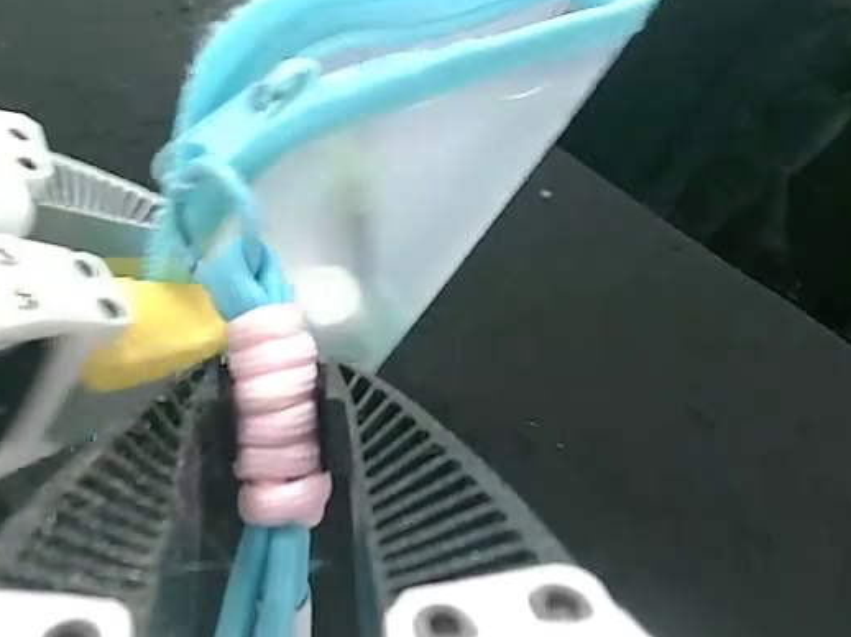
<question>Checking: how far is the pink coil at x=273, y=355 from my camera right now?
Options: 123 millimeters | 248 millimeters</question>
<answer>123 millimeters</answer>
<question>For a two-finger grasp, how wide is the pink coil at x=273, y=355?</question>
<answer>13 millimeters</answer>
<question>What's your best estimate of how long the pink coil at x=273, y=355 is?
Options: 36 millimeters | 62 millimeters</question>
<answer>36 millimeters</answer>
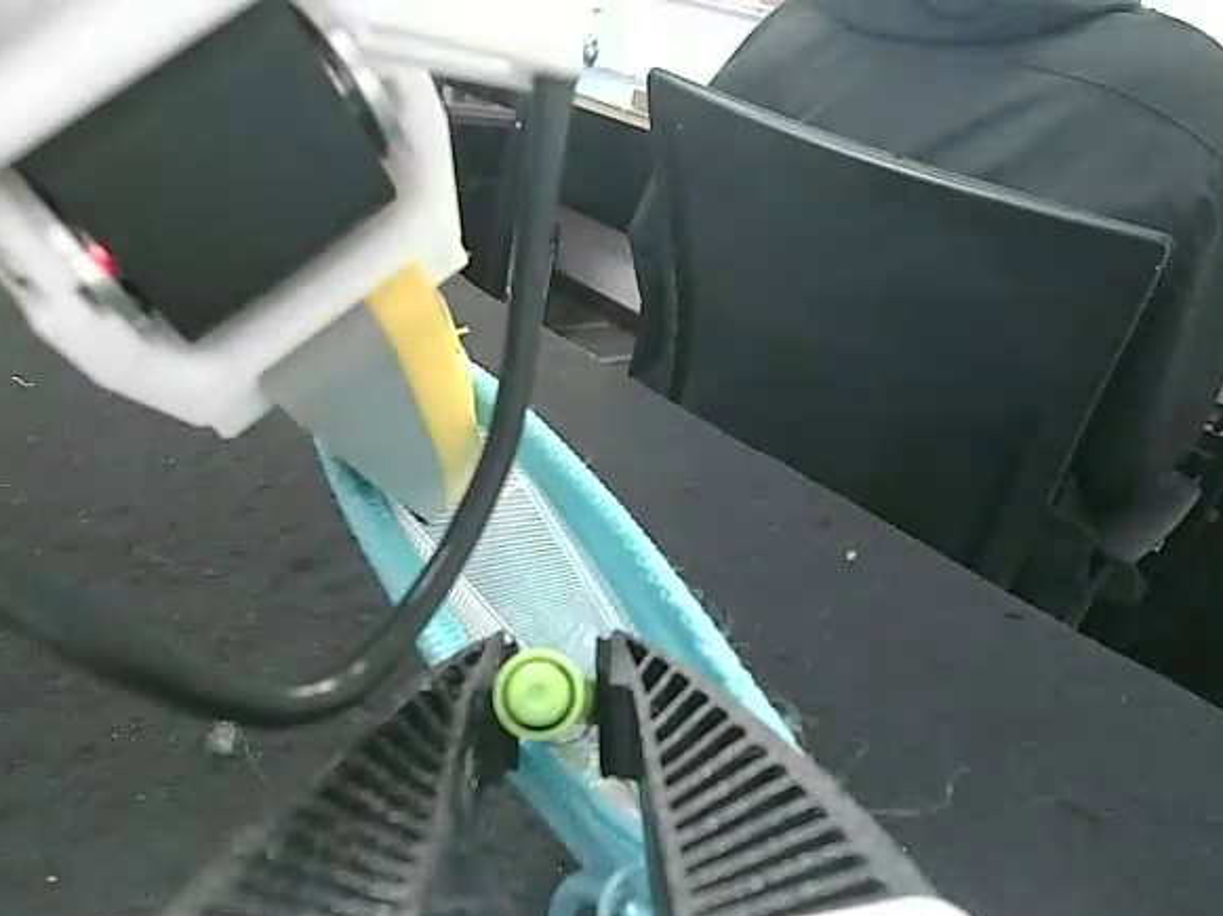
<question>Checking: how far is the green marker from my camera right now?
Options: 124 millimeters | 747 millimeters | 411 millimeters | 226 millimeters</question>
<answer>124 millimeters</answer>
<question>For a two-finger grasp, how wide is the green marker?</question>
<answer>13 millimeters</answer>
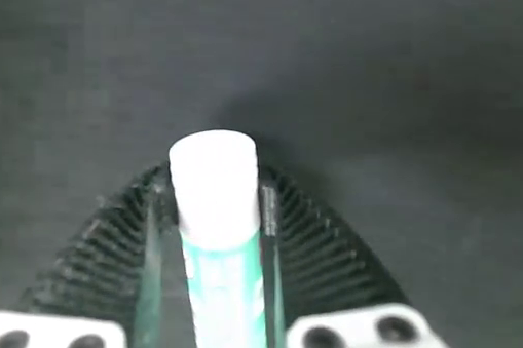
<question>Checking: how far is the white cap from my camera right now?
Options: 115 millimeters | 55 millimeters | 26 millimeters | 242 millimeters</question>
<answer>115 millimeters</answer>
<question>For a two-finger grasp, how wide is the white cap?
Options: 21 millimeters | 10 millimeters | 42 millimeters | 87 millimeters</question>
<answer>21 millimeters</answer>
